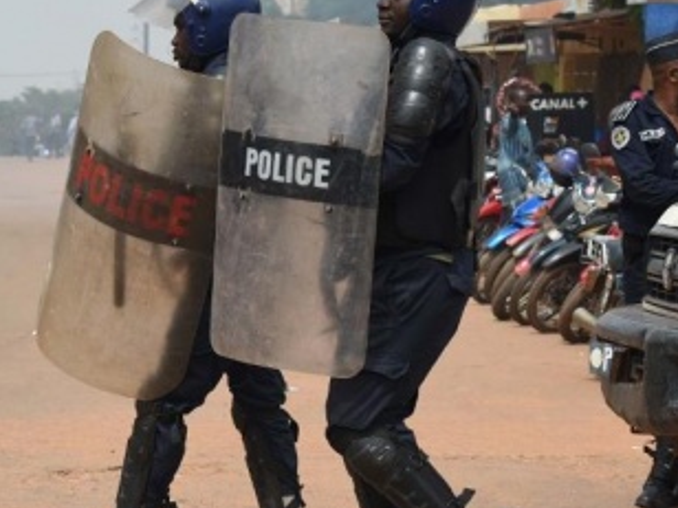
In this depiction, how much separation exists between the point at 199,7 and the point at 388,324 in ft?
3.93

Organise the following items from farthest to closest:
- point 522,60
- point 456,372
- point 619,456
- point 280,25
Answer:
point 522,60 → point 456,372 → point 619,456 → point 280,25

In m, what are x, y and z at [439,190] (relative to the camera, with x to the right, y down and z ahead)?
(0.27, -0.17, 6.43)

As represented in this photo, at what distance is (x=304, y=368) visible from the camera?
20.5 feet

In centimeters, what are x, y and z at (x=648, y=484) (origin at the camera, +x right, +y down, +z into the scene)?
(109, 82, 858)

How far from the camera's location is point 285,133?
622 centimetres

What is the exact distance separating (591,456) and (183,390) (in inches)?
144

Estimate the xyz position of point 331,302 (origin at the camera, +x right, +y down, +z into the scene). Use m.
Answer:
(-0.02, 0.13, 6.25)

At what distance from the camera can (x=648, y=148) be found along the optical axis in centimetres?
851

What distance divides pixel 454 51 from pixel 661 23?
13.0 metres

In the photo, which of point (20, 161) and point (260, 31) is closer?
point (260, 31)

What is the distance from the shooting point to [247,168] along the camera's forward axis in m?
6.27

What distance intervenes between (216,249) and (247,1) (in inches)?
39.6

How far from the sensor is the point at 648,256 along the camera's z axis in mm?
7855

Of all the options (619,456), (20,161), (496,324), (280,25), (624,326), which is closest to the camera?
(280,25)

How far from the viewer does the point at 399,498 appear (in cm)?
636

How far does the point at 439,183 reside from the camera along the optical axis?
21.1ft

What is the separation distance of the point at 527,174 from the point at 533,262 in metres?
2.57

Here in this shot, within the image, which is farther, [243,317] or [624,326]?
[624,326]

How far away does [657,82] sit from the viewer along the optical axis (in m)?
8.53

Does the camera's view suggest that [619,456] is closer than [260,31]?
No

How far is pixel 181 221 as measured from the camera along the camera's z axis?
6.64m

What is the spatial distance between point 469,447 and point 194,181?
13.9 feet
